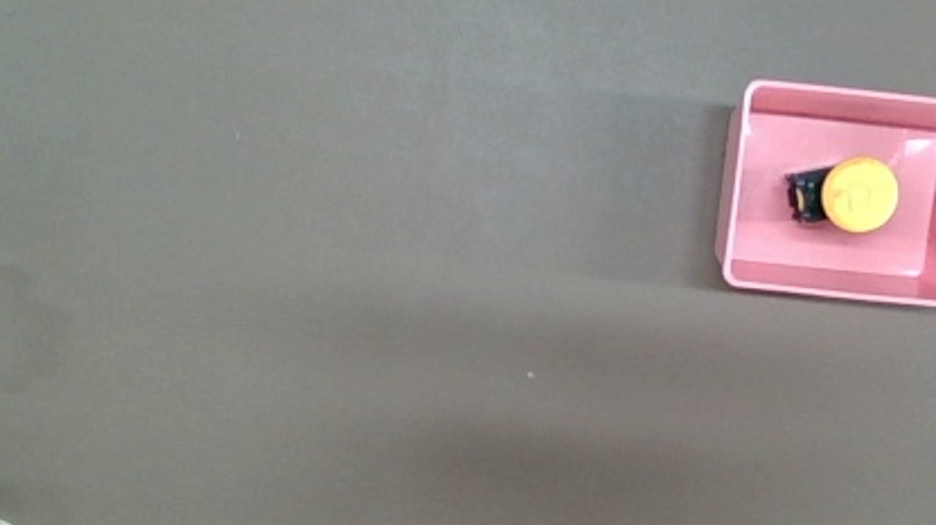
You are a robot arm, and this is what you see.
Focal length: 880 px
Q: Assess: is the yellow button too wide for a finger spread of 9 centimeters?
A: no
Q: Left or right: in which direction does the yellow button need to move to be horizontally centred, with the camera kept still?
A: left
